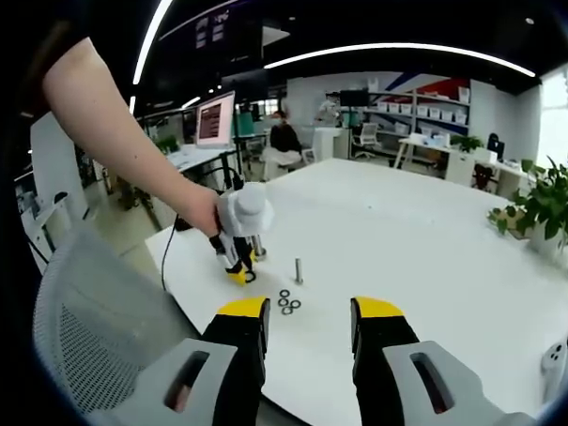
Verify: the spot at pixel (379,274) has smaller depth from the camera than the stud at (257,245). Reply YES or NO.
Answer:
YES
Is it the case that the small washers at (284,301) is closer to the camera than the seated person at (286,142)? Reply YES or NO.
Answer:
YES
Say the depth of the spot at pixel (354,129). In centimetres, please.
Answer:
Roughly 383.6 cm.
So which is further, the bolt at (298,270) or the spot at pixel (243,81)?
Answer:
It would be the spot at pixel (243,81).
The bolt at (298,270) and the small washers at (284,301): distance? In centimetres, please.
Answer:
My estimate is 6.1 cm.
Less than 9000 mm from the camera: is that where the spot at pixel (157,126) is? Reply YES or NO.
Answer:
YES
